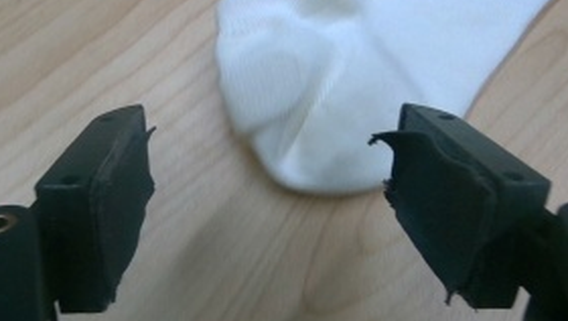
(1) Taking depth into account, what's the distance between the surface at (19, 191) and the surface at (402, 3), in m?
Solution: 0.142
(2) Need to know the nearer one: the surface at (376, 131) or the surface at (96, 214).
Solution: surface at (96, 214)
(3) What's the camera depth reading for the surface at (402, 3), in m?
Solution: 0.159
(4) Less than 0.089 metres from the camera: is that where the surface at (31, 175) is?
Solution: no
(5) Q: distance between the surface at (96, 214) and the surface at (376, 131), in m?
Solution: 0.090
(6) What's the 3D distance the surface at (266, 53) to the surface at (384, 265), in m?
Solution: 0.069
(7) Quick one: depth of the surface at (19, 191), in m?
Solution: 0.126
